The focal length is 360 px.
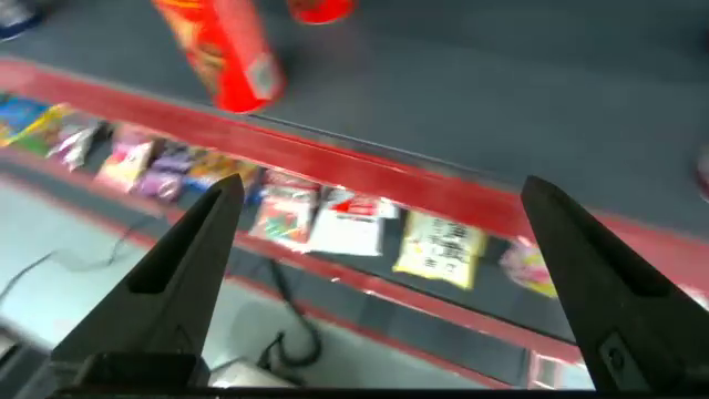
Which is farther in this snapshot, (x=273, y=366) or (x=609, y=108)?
(x=273, y=366)

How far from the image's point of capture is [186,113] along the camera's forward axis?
1.213 feet

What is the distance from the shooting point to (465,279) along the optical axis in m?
0.673

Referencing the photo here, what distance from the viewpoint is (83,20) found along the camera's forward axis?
447mm

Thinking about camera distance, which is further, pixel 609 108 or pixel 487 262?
pixel 487 262

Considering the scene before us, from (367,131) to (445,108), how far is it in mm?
74

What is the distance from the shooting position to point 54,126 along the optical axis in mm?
949

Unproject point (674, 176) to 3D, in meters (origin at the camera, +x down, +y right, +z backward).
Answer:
(-0.018, 0.244, -0.277)

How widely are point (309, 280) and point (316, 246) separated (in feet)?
1.393

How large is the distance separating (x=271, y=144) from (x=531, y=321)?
1.869ft

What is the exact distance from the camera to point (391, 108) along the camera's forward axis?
0.328 metres

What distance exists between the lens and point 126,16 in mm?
447

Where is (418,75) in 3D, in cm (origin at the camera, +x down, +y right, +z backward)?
(-11.8, 5.8, -34.4)

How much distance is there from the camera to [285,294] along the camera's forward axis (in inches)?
43.55

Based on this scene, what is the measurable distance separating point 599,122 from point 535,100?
0.054m

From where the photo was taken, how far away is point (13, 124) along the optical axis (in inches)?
38.68

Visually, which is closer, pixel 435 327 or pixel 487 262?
pixel 487 262
